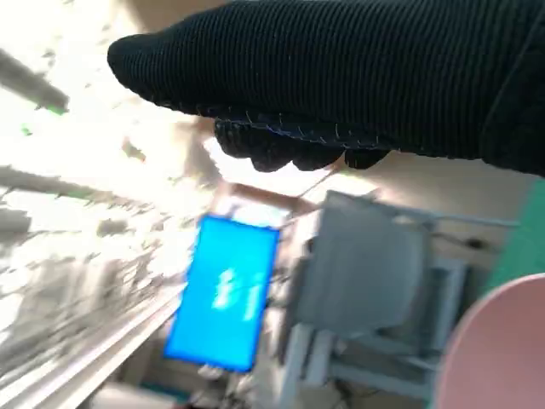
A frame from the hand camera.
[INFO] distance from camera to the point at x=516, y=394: 22.2 cm
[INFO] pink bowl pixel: x=498, y=345
